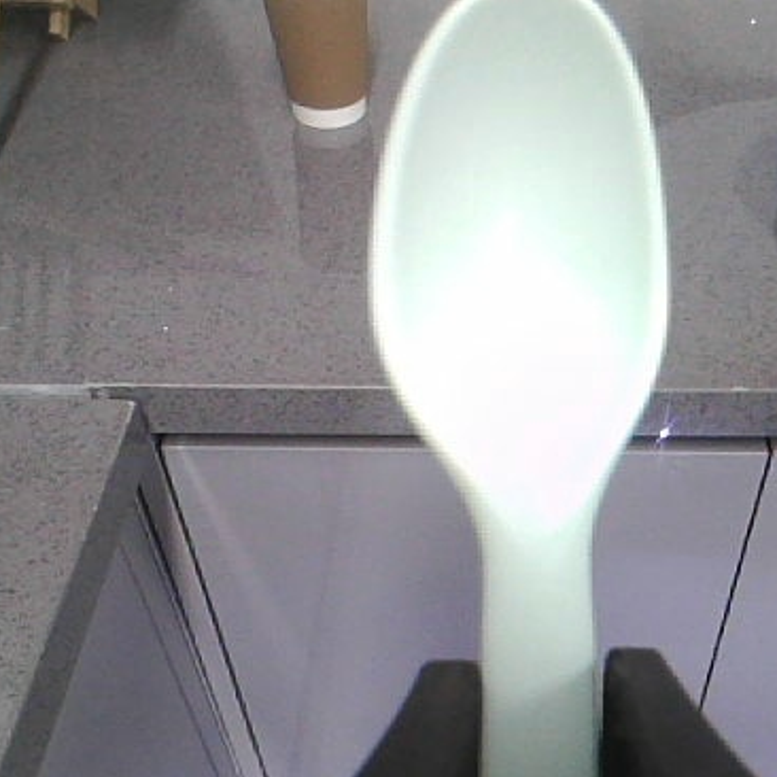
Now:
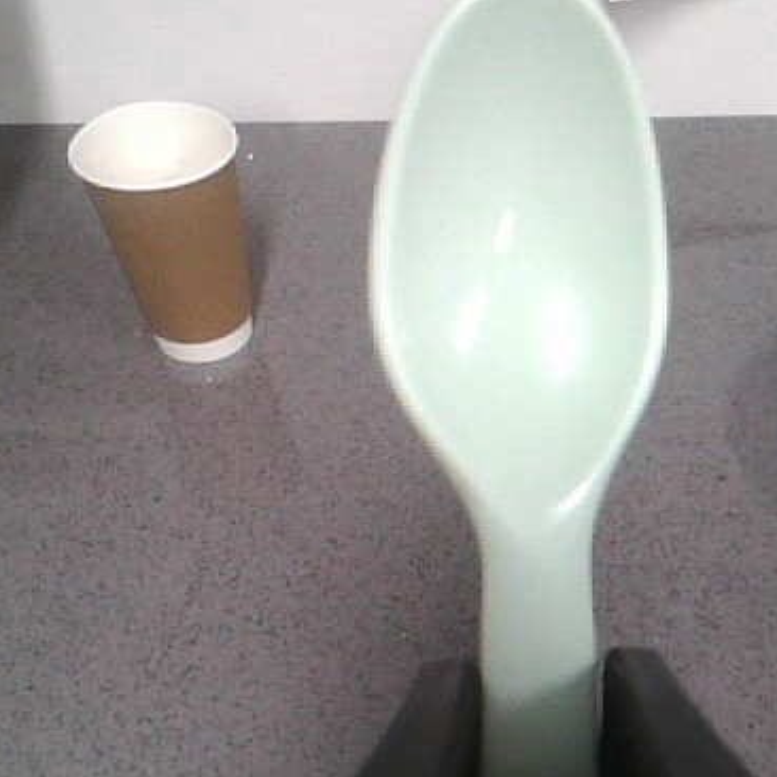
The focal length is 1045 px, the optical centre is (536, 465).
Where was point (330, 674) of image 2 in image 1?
hidden
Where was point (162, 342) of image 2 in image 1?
[296, 108]
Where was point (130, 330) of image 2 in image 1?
[271, 107]
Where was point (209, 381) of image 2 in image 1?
[331, 147]
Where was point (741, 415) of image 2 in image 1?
[746, 175]
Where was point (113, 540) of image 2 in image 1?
[270, 229]
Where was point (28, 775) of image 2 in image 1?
[223, 351]
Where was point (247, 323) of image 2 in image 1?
[362, 100]
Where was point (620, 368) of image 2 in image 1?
moved
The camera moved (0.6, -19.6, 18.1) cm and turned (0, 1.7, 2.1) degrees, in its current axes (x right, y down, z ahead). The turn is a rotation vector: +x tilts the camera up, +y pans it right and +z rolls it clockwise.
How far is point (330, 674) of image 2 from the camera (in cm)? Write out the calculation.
In image 1: hidden, so can't triangulate
Depth by eye ≈ 49.3 cm
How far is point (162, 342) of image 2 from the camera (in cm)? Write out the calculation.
In image 1: (296, 108)
Lens distortion: small
Without the rotation = (296, 108) rotated by (0, -1.7, -2.1) degrees = (250, 115)
Parallax in y = 115 − 342 = -227 px
Pixels from centre = 115 − 465 = -350 px
Depth = (focal length × move down − pixels from centre × move ahead) ÷ parallax = (1045 × (-19.6) − (-350) × 18.1) ÷ (-227) = (-20482 − (-6335)) ÷ (-227) = -14147 ÷ (-227) = 62.3 cm
